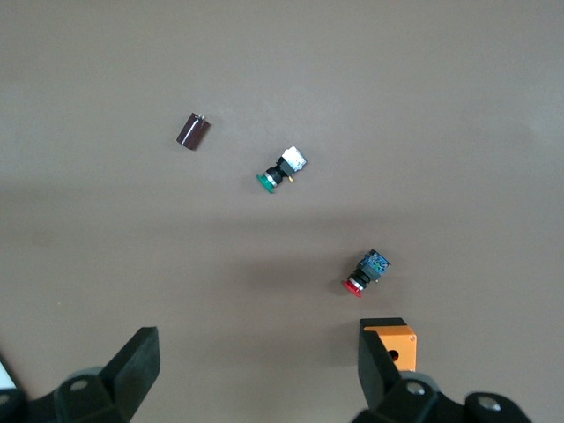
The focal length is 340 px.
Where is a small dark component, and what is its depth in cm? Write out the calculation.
Location: (192, 132)
Endpoints: (185, 146), (203, 115)
Apparent size = sqrt((203 - 185)**2 + (146 - 115)**2) = 36 px
Real size ~ 5.6 cm
Distance = focal length * real size / apparent size = 340 * 5.6 / 36 = 52.9 cm
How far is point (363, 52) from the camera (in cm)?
53.2
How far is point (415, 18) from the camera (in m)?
0.525
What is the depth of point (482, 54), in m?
0.534
